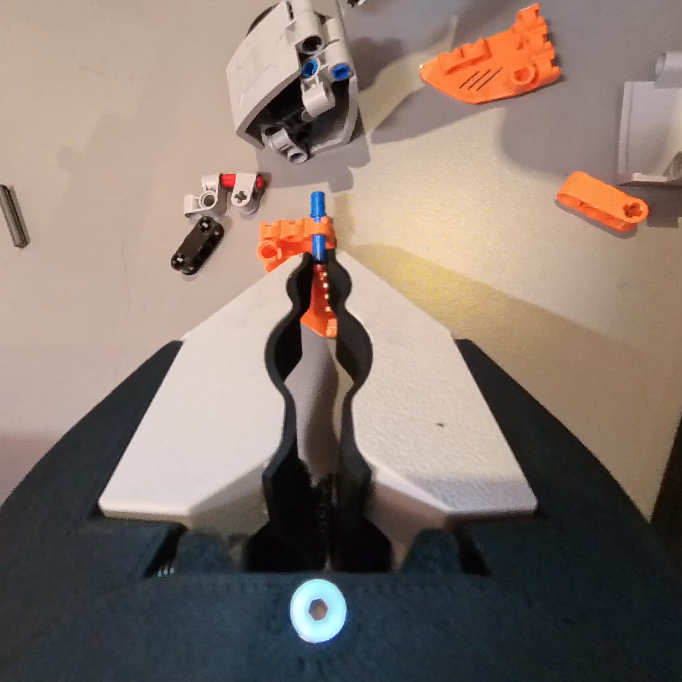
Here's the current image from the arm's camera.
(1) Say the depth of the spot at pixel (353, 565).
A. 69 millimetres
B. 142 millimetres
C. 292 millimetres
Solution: B
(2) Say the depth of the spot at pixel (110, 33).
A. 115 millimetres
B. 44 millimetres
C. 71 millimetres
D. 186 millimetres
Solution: D
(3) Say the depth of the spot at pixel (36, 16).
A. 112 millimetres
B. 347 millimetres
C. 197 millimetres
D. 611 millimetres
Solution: C
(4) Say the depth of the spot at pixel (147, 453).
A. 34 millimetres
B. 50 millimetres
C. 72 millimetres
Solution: C
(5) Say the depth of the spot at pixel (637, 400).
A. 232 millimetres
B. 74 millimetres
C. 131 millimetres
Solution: C
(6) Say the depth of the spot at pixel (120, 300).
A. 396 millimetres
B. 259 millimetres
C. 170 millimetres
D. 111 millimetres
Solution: C
